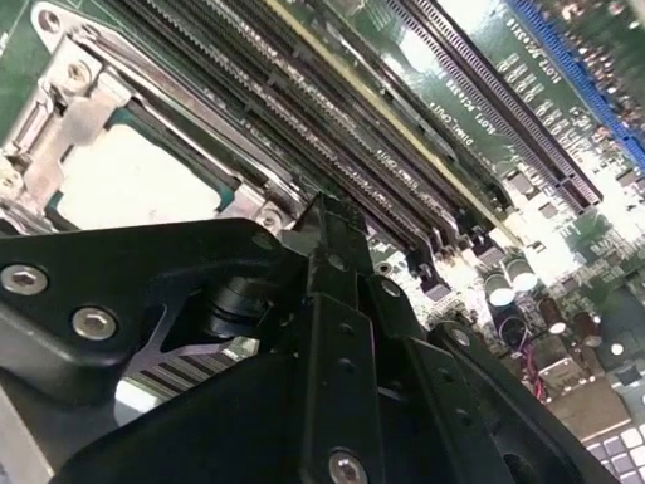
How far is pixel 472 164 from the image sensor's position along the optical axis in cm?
15.4

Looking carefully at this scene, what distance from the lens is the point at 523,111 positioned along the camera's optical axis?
136 millimetres

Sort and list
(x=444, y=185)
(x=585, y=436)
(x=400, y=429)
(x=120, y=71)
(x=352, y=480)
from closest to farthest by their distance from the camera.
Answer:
(x=352, y=480) < (x=400, y=429) < (x=120, y=71) < (x=444, y=185) < (x=585, y=436)

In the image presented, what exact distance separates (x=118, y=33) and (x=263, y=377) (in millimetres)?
103

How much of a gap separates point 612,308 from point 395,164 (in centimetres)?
10.3

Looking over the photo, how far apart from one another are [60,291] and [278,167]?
91 millimetres

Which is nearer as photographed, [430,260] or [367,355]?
[367,355]

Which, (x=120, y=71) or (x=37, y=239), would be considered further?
(x=120, y=71)

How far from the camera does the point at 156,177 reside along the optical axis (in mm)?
150

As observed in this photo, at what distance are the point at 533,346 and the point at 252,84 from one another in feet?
0.423

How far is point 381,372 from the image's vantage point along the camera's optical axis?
0.349ft

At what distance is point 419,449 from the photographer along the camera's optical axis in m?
0.083

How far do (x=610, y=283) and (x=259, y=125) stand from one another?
136 mm

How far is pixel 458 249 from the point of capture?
158 mm

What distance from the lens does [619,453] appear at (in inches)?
6.60

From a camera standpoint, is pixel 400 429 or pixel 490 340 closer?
pixel 400 429

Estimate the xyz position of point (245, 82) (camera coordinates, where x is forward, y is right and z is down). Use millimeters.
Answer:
(138, -21, -44)

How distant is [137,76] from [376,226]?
8.7 cm

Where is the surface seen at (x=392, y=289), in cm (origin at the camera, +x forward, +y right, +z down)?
(12.9, 1.8, 1.2)

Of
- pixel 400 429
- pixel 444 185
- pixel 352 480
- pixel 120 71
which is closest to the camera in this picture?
pixel 352 480

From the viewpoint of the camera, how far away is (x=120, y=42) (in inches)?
5.21

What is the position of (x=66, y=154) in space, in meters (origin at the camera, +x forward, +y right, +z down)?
(0.146, -0.077, -0.026)

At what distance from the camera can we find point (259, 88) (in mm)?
140
